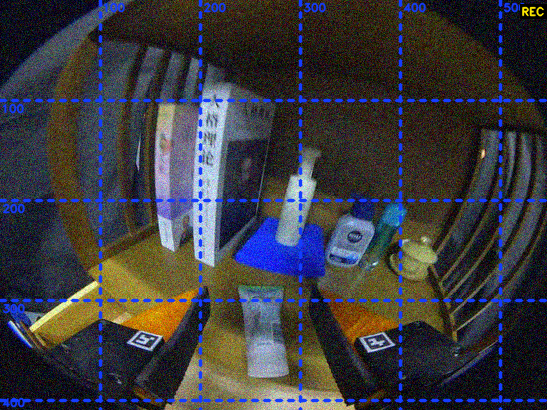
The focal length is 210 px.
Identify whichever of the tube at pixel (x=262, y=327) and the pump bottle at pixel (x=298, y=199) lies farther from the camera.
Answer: The pump bottle
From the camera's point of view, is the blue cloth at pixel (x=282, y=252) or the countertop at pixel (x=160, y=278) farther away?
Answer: The blue cloth
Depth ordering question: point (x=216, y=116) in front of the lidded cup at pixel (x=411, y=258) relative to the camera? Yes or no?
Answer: Yes
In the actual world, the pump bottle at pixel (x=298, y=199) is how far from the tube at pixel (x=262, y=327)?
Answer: About 20.3 cm
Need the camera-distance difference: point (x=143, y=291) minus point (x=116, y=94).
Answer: About -27.5 cm
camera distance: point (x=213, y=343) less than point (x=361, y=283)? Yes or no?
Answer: Yes
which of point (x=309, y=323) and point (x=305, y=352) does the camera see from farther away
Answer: Point (x=309, y=323)
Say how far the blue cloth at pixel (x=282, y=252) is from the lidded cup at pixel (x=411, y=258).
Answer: About 22.0 cm
